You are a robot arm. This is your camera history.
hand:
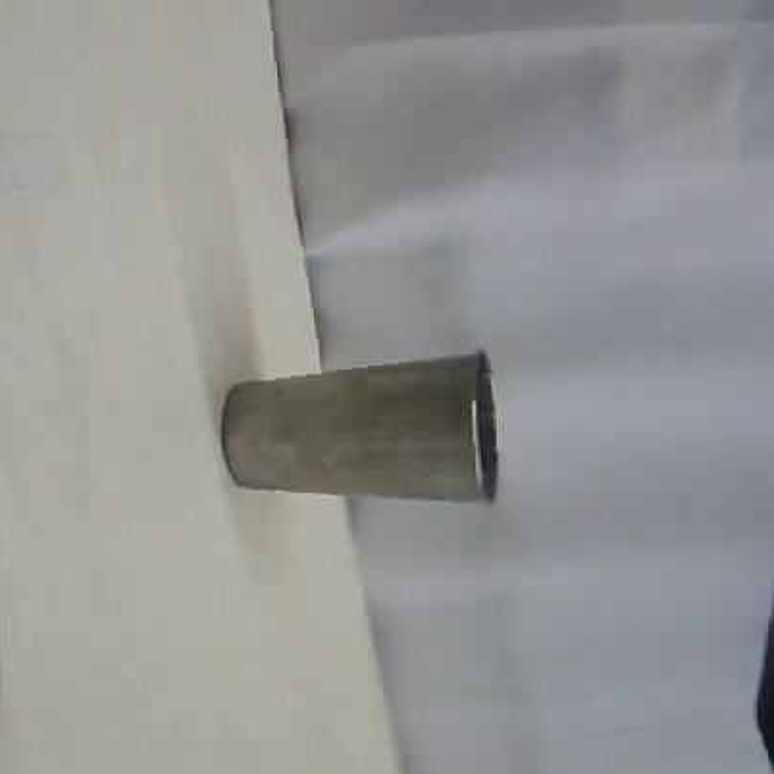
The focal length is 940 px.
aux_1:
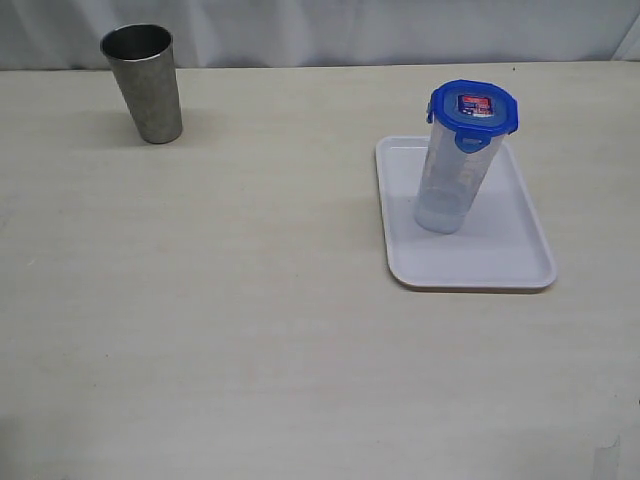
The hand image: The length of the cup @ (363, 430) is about 16.2 centimetres.
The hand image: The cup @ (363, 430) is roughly 7.2 centimetres across.
